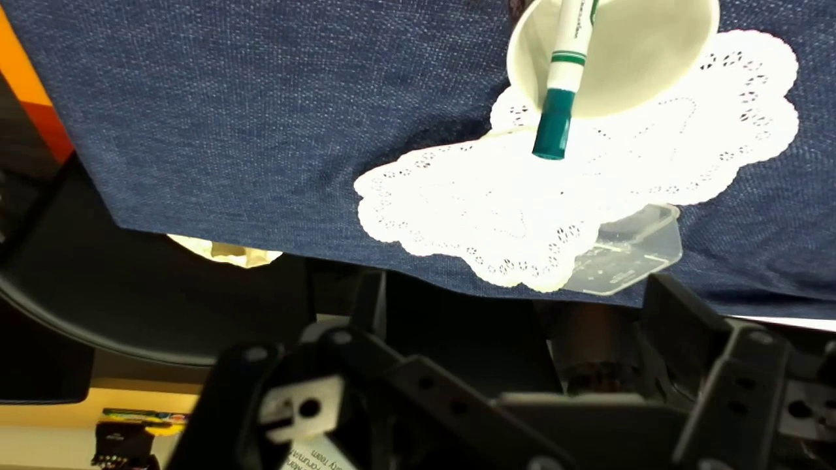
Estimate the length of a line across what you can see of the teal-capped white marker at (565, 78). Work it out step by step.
Physical size ≈ 1.6 cm
Edges: (548, 75), (580, 81)
Apparent size = sqrt((580 - 548)^2 + (81 - 75)^2) = 33 px
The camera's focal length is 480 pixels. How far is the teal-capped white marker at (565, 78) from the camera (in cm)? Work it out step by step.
Depth = focal length * physical size / apparent size = 480 * 1.6 / 33 = 23.3 cm
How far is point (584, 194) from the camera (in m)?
0.47
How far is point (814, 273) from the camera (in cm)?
60.3
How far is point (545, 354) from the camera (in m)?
1.17
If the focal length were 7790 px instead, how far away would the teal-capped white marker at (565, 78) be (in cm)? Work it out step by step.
Depth = focal length * physical size / apparent size = 7790 * 1.6 / 33 = 377.7 cm
